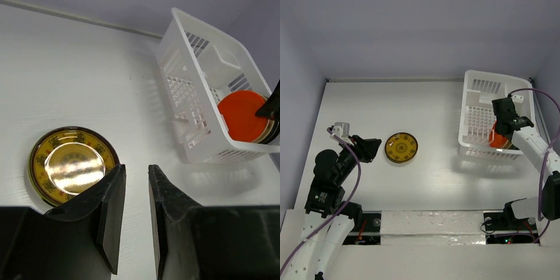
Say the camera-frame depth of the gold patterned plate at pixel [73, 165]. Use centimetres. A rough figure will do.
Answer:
39 cm
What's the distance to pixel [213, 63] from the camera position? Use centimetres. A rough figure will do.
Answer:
69 cm
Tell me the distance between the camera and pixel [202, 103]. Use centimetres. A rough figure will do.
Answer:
47 cm
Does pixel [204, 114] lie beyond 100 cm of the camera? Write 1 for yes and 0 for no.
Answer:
0
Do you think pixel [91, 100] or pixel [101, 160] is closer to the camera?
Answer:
Pixel [101, 160]
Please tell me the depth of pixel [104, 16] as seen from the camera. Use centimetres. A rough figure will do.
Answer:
68 cm
